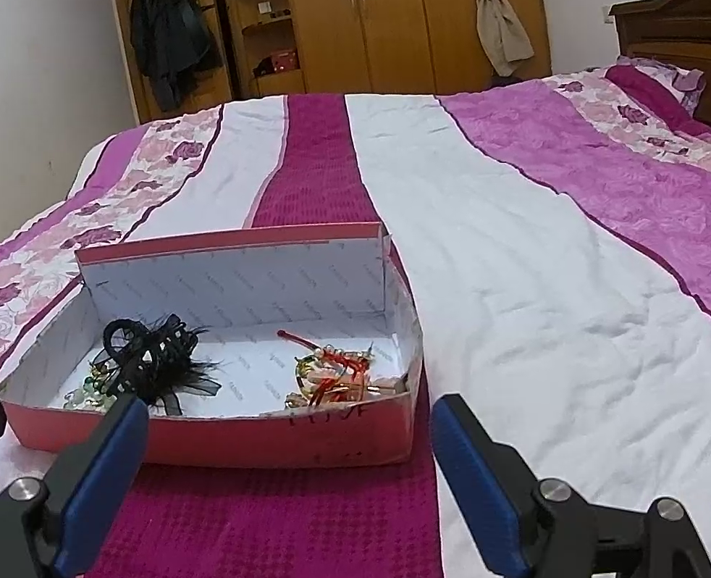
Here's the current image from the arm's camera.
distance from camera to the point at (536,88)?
49.0 in
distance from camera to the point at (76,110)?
85.9 in
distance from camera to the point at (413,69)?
95.7 in
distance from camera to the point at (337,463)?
9.1 in
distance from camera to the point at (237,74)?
110.6 in
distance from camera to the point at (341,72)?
95.9 in
